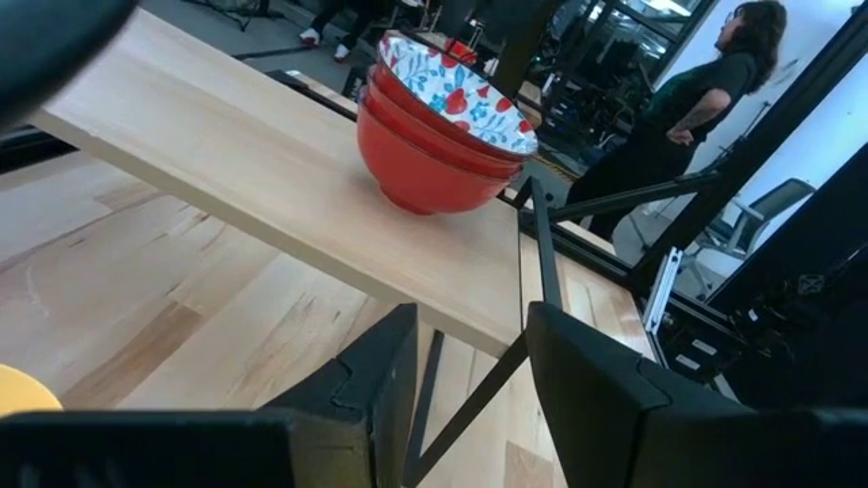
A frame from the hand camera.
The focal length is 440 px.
Up or down, going by the wrist camera, to point the end effector at the floral mini bowl located at (453, 92)? Answer in a sentence.
Move up in the image.
What distance along the pointing axis separates the jaws from the floral mini bowl located at (453, 92), in millimetres? Answer in a sentence.
It's 232 millimetres.
